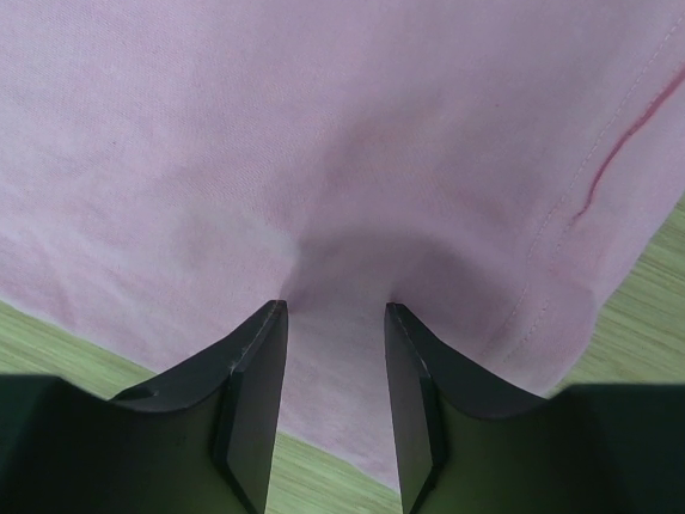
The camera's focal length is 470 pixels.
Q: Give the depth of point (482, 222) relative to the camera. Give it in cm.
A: about 14.2 centimetres
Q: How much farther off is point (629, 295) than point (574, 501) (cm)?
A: about 10.6 centimetres
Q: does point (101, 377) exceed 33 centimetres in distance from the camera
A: no
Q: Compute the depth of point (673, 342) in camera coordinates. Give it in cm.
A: about 14.4 centimetres
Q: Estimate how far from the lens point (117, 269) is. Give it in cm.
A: about 16.3 centimetres
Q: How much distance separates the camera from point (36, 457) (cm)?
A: about 3.5 centimetres
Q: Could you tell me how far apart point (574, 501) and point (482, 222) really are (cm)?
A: about 11.3 centimetres
